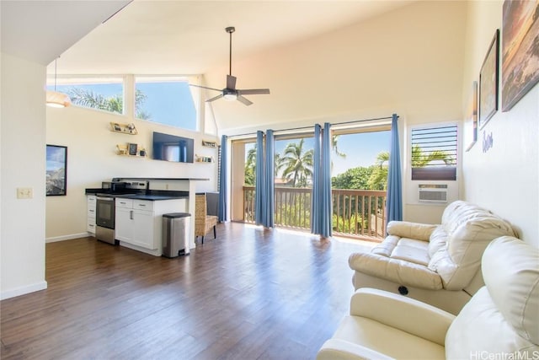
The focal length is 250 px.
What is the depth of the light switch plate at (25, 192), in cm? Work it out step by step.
Endpoints: (16, 193), (32, 193)
True span ≈ 17.2 cm
Span in the image = 32 − 16 = 16 px
Depth = focal length × true span / span in the image = 250 × 17.2 / 16 = 268.8 cm
